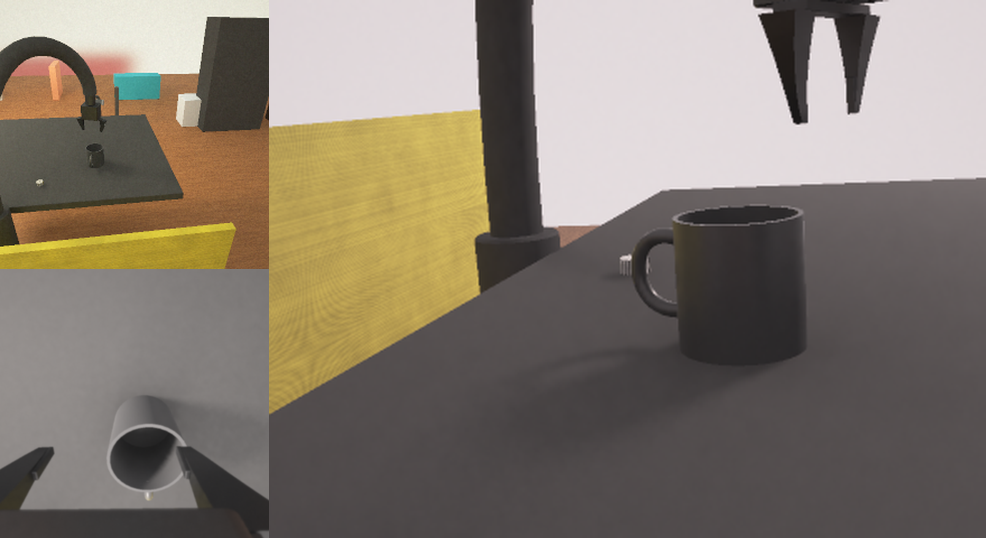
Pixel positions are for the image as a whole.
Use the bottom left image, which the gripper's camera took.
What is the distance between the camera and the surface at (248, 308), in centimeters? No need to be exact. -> 21 cm.
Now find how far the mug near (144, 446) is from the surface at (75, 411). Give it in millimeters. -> Just about 105 mm.
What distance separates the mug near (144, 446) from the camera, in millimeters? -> Around 266 mm.
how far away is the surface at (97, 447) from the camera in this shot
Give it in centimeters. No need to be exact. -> Somewhere near 27 cm.
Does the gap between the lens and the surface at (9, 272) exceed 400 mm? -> No
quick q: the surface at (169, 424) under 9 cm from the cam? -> No
